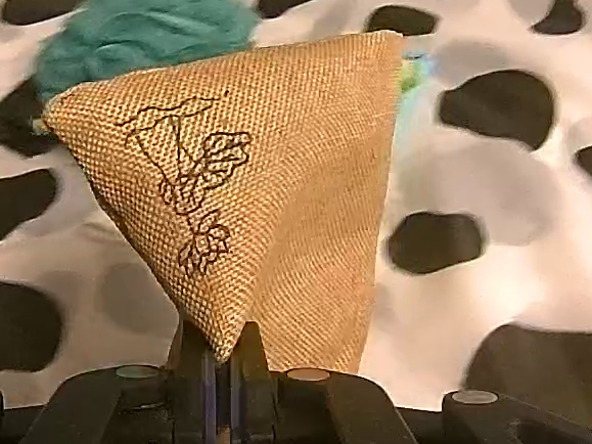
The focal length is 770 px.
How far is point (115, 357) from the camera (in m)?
0.326
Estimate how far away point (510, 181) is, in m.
0.361
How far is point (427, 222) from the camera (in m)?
0.355
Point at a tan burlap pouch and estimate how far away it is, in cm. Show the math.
Position in the image: (242, 171)
Edge pixels: (218, 357), (223, 56)
Size in pixels = √((223 − 218)² + (357 − 56)²) = 301 px
Actual size ≈ 4.9 cm
Depth = focal length × actual size ÷ size in pixels = 770 × 4.9 ÷ 301 = 12.5 cm
